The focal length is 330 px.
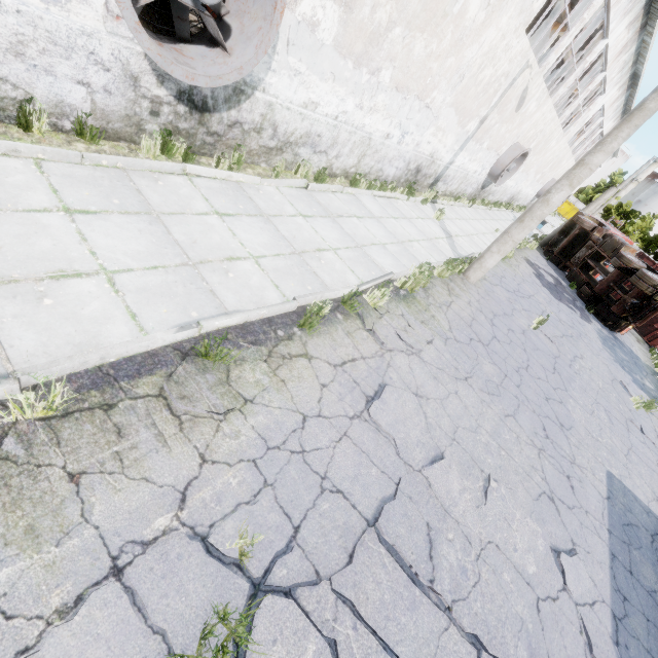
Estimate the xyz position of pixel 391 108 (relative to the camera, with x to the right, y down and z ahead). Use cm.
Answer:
(163, -577, 861)

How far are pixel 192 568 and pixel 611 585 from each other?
5493 mm

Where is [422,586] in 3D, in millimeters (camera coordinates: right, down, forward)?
(874, 2419, 3090)

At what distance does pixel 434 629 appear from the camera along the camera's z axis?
2.86 metres

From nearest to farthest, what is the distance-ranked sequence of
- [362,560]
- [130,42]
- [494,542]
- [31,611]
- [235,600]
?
[31,611], [235,600], [362,560], [494,542], [130,42]

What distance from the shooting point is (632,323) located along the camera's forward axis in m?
15.0

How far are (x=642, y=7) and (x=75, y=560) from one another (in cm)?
2398

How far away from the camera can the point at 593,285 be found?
17.3m

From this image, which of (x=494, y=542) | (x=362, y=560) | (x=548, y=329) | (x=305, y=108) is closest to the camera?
(x=362, y=560)

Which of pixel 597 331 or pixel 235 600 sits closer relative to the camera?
pixel 235 600

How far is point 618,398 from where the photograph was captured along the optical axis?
9.73m

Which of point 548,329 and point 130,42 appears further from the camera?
point 548,329

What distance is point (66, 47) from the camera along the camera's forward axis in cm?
399

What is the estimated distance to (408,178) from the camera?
40.2 ft

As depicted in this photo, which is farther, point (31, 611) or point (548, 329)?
point (548, 329)

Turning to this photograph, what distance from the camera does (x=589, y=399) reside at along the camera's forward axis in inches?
333

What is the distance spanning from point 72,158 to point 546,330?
12.0 m

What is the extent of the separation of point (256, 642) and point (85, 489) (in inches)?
61.1

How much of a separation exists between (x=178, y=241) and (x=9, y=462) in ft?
9.93

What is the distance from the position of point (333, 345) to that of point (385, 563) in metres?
2.56

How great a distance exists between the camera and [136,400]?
9.36 ft

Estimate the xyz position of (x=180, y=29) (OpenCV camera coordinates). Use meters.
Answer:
(-2.15, -4.34, 4.77)

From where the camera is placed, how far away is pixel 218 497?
2.70 m
